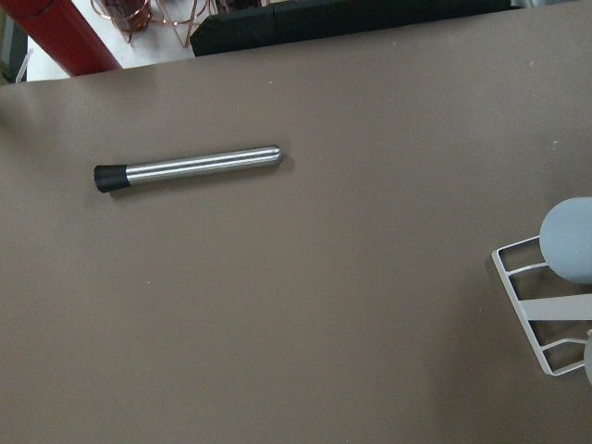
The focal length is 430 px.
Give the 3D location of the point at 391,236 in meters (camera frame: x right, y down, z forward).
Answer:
(0.103, 0.013, 0.466)

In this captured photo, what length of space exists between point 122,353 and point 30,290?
0.128 m

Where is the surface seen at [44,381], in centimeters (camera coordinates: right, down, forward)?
(-26.3, 16.4, 44.7)

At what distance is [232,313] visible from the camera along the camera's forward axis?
455 mm

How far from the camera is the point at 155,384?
441mm

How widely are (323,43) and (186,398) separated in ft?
1.435

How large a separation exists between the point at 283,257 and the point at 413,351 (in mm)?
164

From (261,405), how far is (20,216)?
346 mm

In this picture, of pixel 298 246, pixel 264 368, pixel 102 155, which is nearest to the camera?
pixel 264 368

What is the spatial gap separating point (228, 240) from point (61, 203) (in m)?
0.202

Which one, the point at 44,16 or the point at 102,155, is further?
the point at 102,155

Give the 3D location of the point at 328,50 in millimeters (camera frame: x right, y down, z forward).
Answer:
(40, -215, 530)

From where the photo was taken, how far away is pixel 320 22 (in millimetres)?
513

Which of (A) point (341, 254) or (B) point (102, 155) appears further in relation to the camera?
(B) point (102, 155)

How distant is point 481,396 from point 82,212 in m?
0.469

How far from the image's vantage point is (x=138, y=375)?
0.444 meters

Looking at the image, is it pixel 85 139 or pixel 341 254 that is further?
pixel 85 139

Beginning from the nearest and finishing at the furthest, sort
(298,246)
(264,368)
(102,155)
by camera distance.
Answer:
(264,368)
(298,246)
(102,155)

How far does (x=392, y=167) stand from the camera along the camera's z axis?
486 millimetres

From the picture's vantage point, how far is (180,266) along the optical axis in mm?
470

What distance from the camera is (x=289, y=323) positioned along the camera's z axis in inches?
17.69

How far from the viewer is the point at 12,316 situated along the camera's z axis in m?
0.466

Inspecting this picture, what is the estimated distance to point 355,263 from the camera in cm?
46.1
